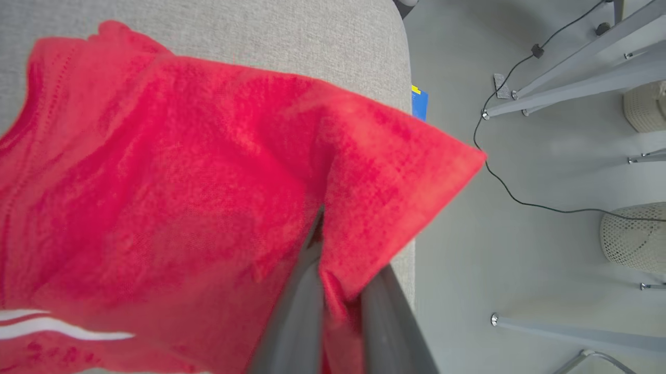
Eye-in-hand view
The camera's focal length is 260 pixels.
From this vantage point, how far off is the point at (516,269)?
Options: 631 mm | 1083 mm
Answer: 1083 mm
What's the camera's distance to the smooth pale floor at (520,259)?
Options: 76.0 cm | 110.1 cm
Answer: 110.1 cm
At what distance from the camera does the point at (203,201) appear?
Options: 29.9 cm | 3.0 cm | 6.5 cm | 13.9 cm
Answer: 13.9 cm
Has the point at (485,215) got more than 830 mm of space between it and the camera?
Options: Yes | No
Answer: Yes
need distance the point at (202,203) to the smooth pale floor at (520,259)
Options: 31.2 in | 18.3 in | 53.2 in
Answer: 53.2 in
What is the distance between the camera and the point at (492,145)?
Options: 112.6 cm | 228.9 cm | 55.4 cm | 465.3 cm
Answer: 112.6 cm
